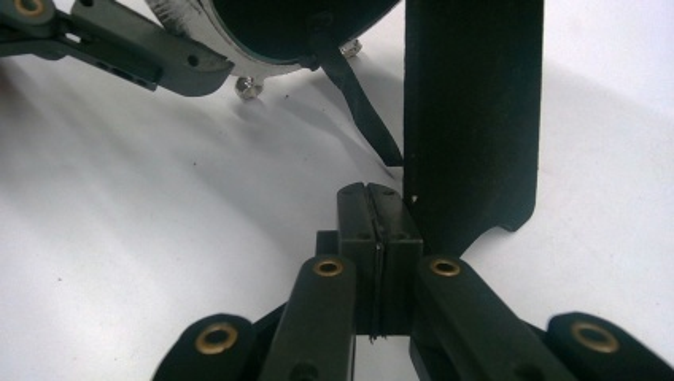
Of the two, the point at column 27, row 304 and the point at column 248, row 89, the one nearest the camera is the point at column 27, row 304.
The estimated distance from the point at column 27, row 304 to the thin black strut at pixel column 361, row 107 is 13.2 cm.
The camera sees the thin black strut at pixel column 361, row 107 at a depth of 13.8 cm.
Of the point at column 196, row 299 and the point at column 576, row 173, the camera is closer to the point at column 196, row 299.
